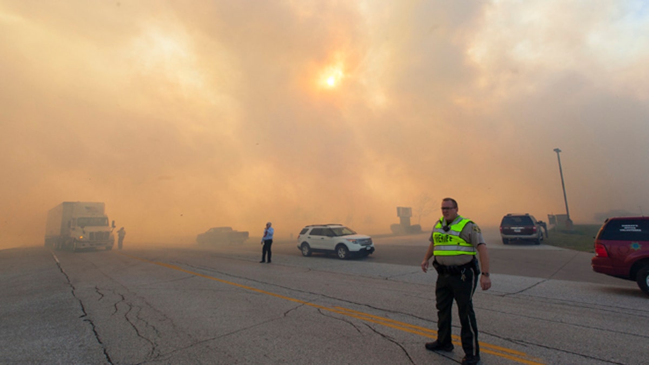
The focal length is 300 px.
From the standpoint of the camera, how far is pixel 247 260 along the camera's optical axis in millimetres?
14102

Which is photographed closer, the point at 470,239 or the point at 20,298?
the point at 470,239

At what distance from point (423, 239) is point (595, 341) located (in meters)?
25.8

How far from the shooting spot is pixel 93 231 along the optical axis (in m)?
22.2

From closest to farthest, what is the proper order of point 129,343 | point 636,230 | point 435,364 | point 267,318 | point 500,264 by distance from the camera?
point 435,364, point 129,343, point 267,318, point 636,230, point 500,264

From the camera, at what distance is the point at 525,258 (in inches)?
506

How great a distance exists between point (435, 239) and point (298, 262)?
10.3m

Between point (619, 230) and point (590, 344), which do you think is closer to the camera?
point (590, 344)

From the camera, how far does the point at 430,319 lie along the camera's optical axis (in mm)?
5047

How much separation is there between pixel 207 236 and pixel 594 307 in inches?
1287

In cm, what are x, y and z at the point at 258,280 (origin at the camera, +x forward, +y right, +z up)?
(884, -198, -295)

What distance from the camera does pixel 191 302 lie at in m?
6.41

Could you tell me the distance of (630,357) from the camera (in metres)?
3.57

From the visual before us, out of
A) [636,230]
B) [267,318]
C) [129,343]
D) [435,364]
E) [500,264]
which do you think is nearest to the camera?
[435,364]

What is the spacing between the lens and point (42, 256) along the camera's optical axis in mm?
18031

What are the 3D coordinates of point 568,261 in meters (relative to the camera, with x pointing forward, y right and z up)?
(11.70, 9.67, -3.15)

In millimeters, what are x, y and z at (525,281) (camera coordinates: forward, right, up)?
(8367, 5703, -2802)

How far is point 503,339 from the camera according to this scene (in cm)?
416

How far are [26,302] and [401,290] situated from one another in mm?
8845

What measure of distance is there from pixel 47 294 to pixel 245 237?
2427 centimetres

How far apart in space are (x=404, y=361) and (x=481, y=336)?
1616 millimetres

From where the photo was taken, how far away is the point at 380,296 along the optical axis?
677cm

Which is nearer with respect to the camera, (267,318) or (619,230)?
(267,318)
